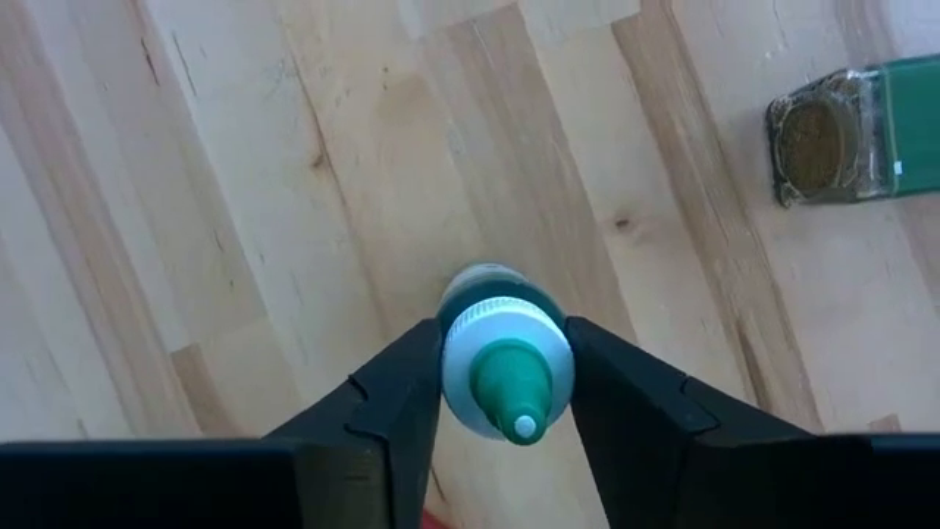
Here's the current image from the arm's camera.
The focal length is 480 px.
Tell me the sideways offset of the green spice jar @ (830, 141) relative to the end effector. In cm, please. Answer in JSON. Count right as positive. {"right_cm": 10.6}
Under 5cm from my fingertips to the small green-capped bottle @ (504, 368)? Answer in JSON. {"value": true}
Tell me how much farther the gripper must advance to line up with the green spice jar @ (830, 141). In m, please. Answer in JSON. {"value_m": 0.060}
